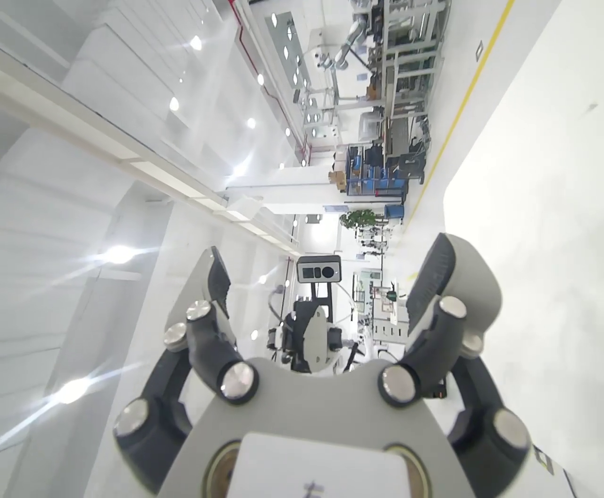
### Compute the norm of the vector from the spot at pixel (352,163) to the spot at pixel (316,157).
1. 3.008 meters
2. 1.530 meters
1. 3.008 meters

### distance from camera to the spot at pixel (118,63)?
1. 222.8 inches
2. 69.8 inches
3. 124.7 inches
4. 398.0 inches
3. 124.7 inches

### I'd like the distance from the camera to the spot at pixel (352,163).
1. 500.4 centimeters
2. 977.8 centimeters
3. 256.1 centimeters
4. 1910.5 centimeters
1. 500.4 centimeters

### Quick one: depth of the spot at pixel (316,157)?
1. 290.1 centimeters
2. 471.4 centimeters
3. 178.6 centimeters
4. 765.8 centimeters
4. 765.8 centimeters

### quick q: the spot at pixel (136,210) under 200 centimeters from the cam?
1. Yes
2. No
2. No

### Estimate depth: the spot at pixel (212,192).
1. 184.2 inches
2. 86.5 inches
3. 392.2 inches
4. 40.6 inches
1. 184.2 inches

